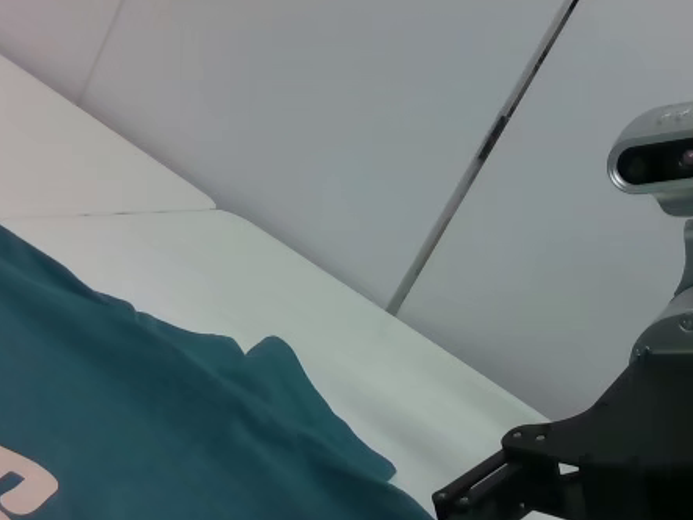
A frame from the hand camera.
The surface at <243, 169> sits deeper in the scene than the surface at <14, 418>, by 507 millimetres.
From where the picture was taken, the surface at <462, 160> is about 871 millimetres away.
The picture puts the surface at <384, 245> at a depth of 904 millimetres.
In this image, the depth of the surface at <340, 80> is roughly 905 millimetres.
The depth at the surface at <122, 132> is 984 millimetres.
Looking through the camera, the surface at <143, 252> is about 707 millimetres away.
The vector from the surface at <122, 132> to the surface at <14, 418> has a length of 586 millimetres.
